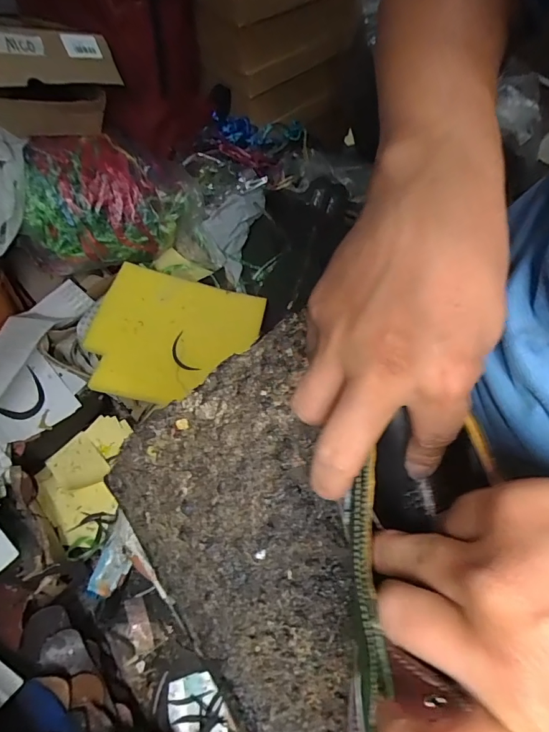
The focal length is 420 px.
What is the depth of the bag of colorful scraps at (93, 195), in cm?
71.1
